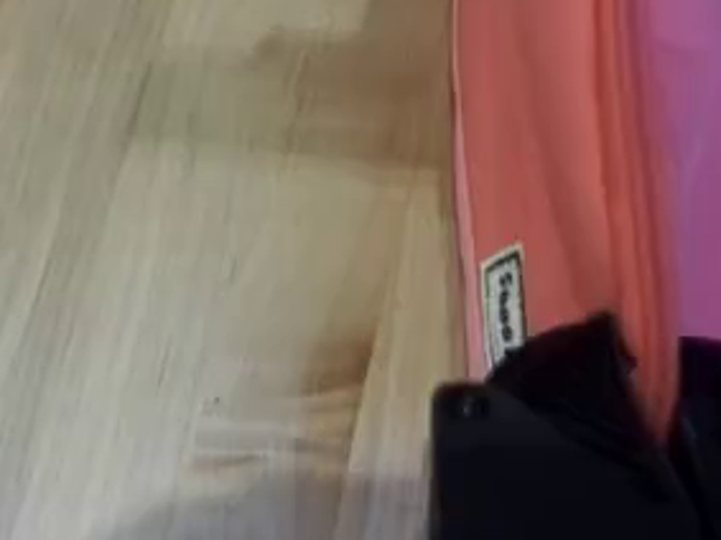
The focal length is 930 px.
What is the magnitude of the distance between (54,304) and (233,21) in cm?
11.1

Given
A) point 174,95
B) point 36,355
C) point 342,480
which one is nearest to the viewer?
point 342,480

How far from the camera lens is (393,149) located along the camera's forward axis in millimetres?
300

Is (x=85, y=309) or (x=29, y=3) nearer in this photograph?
(x=85, y=309)

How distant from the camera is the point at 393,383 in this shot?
276 millimetres

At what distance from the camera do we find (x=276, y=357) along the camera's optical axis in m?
0.282

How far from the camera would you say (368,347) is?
0.920 ft

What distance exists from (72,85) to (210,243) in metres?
0.075

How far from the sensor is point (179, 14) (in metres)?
0.322

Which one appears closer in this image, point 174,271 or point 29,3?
point 174,271

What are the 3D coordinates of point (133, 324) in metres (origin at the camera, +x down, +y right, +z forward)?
(0.017, -0.069, 0.289)

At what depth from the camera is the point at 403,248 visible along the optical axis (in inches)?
11.38

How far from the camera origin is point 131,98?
31.4 centimetres

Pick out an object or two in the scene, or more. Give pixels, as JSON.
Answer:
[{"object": "small white label", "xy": [503, 306]}]

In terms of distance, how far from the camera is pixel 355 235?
11.49 inches

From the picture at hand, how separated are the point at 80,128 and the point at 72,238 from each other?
3.8 centimetres

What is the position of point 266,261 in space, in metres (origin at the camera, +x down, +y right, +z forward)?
(-0.003, -0.029, 0.292)

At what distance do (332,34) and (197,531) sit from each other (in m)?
0.165
